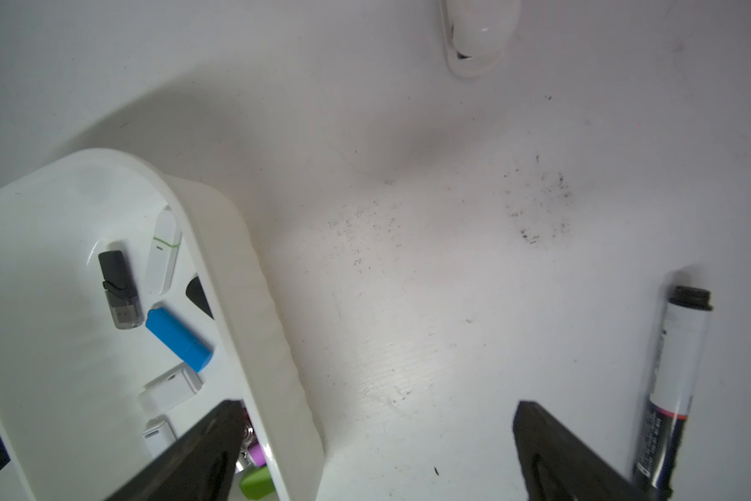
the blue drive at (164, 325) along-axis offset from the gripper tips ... 0.10 m
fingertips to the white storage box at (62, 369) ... 0.24 m
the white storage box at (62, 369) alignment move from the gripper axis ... Left: 0.22 m; down: 0.07 m
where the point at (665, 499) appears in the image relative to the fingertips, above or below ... Below
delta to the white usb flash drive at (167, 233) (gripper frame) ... Left: 0.14 m; up: 0.01 m; forward: 0.12 m
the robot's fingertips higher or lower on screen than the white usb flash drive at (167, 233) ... Lower
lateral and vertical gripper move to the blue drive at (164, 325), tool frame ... Left: 0.15 m; down: 0.04 m
